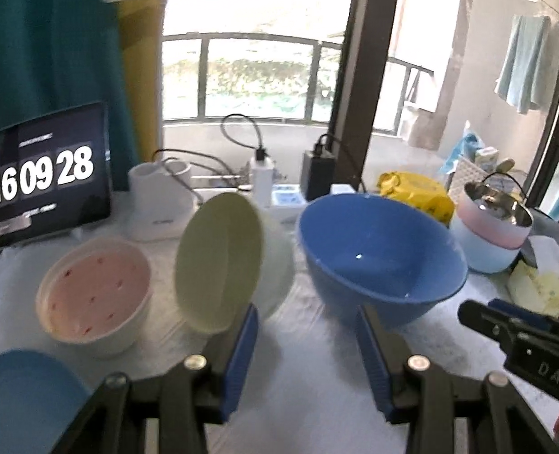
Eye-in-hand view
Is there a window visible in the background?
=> Yes, there is.
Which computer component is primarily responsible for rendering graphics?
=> The graphics processing unit (GPU)
How much extra distance from the camera does the cream bowl at column 96, row 296 have compared with the white bowl at column 277, row 266 (millimetres)?
=> 38
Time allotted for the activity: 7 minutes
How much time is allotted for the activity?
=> 7 minutes
Which sits in front relative to the camera, the spot at column 217, row 262 or the spot at pixel column 285, row 32?
=> spot at column 217, row 262
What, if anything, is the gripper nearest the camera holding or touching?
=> A tilted blue bowl and a tilted cream bowl, apparently
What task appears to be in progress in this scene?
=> Two robotic grippers appear to be handling or arranging bowls on a table.
For this image, determine the depth of the spot at pixel column 422, row 104. Report lengths in millimetres.
=> 1888
Tell me the distance between the camera and the spot at pixel column 321, row 41. Report lengths in millimetres.
=> 1583
